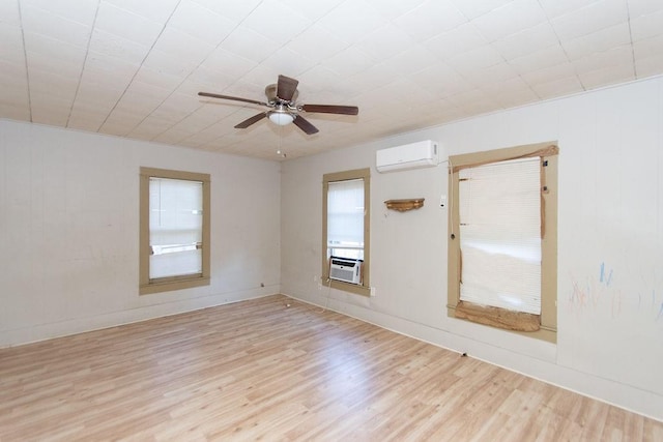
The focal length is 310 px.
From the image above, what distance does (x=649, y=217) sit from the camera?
8.10ft

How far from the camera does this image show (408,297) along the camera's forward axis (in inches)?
161

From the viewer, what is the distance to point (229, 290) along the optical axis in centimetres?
552

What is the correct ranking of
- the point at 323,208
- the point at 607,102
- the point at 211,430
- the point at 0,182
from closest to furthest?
the point at 211,430 < the point at 607,102 < the point at 0,182 < the point at 323,208

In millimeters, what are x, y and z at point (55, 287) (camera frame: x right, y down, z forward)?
(-3491, 838, 3967)

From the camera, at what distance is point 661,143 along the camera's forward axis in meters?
2.42

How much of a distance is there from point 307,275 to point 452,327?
273cm

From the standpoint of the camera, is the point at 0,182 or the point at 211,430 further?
the point at 0,182

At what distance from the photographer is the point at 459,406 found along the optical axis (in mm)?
2537

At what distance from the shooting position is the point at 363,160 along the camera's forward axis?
15.4 ft

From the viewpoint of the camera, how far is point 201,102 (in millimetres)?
3088

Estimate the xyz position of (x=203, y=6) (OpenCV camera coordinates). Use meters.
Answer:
(-0.69, -1.16, 1.70)

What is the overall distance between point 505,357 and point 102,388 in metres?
3.82

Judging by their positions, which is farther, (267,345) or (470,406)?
(267,345)

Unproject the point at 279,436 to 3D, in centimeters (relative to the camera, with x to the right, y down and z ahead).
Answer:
(-36, 149, 217)

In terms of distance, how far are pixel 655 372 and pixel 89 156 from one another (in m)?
6.35

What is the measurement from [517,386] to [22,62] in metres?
4.79

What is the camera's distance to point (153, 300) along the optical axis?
4727 millimetres

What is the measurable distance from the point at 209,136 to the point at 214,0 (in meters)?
2.84

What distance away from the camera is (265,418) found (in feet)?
7.76

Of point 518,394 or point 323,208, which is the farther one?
point 323,208

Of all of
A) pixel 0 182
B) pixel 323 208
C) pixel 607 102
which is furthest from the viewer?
pixel 323 208

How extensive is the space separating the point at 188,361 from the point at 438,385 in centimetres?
252
